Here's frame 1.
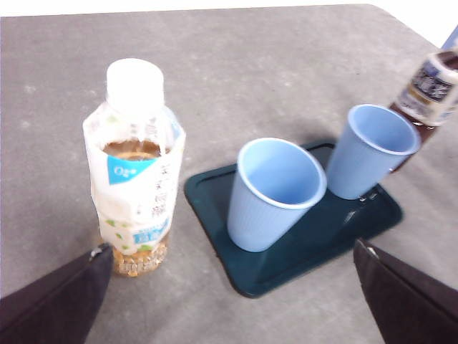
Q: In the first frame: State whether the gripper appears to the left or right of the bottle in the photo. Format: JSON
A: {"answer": "right"}
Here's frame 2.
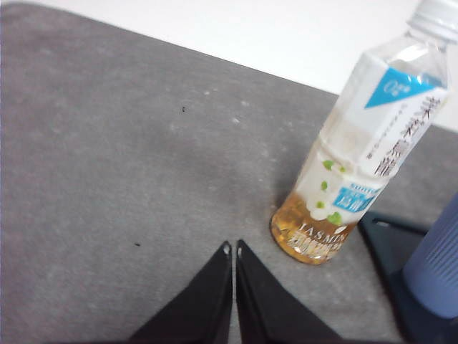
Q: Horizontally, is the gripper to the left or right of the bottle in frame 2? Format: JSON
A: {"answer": "left"}
